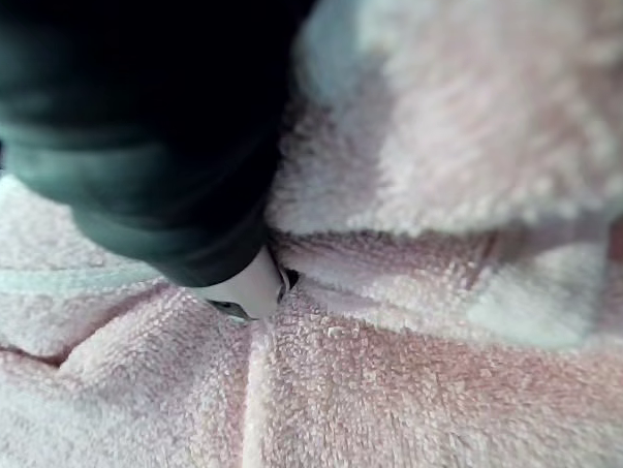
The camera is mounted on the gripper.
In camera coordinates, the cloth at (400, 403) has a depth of 4 in.
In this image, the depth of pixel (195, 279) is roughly 3 in.
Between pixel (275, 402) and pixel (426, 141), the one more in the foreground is pixel (426, 141).
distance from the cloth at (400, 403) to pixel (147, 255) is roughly 3 in
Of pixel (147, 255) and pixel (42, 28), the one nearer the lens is pixel (42, 28).
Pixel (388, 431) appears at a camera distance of 3 in.
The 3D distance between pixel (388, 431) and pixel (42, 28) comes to 4 in.
